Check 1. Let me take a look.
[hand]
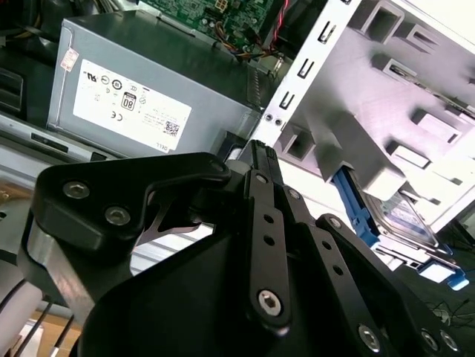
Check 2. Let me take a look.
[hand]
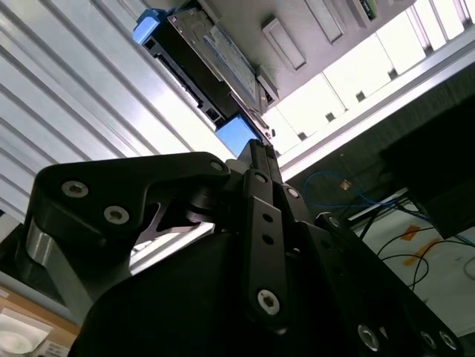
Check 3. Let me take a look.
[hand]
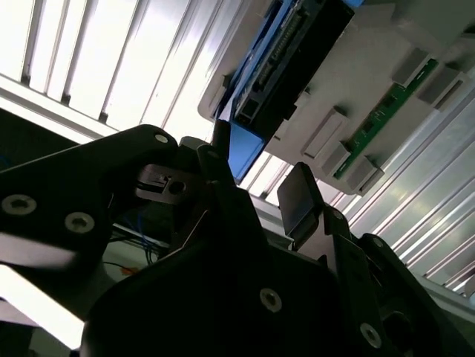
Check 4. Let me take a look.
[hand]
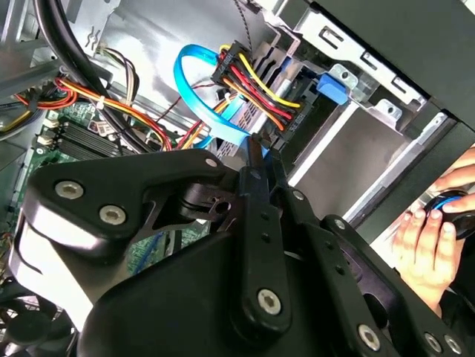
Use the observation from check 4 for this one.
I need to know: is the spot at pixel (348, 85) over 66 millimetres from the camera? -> yes
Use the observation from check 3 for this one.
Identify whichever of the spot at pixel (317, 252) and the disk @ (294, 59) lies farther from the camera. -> the disk @ (294, 59)
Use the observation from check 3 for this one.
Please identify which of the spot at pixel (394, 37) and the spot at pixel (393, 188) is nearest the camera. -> the spot at pixel (394, 37)
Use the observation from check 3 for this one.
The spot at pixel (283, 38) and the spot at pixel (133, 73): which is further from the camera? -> the spot at pixel (133, 73)
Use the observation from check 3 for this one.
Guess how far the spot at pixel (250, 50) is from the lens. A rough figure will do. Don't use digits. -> two hundred sixty-one millimetres
